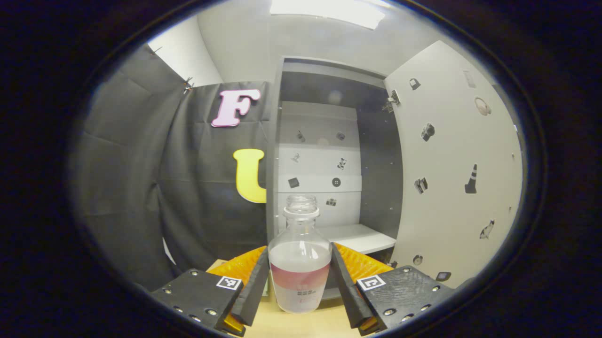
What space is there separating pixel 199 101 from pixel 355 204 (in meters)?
1.246

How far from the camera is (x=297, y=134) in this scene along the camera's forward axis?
0.646 m

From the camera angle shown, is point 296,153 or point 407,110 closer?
point 407,110

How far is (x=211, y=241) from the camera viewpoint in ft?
2.224

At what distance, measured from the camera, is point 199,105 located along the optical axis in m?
0.791

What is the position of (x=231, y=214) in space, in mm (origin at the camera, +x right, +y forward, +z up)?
(-370, 730, -267)

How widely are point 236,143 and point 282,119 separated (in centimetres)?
34.2

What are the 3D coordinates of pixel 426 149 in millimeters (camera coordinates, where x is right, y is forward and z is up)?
(316, 271, 61)

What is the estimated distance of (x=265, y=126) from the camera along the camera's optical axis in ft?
2.835

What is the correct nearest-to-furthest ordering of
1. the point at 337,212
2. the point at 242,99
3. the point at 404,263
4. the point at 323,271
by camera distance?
1. the point at 323,271
2. the point at 404,263
3. the point at 337,212
4. the point at 242,99

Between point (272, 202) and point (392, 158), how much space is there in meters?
0.406

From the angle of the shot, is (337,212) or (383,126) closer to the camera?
(383,126)

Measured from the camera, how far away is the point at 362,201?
62.3 cm

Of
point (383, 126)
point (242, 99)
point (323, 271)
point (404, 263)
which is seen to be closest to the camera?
point (323, 271)

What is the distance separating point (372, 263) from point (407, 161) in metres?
0.385

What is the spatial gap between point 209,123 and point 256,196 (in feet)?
2.025

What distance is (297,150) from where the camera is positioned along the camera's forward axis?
63.6 cm

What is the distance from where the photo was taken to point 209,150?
0.763 meters

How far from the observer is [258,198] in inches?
29.77

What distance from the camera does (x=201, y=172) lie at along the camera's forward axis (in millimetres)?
729

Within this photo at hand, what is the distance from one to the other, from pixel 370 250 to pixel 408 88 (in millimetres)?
556

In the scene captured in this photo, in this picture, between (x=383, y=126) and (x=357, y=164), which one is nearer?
(x=383, y=126)

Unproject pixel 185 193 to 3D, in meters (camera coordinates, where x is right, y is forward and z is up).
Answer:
(-0.664, 0.678, -0.144)
